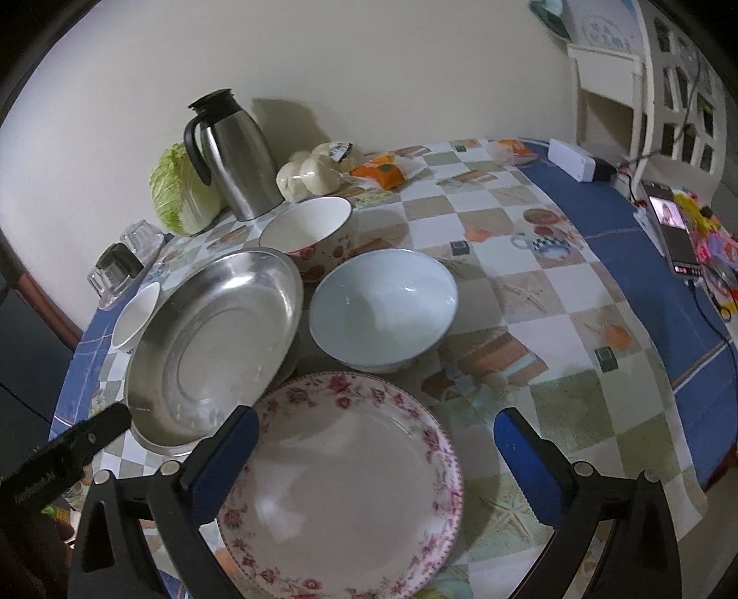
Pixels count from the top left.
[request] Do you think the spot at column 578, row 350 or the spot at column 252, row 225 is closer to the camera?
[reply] spot at column 578, row 350
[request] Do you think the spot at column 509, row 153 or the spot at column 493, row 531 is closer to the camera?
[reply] spot at column 493, row 531
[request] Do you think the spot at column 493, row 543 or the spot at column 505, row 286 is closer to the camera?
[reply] spot at column 493, row 543
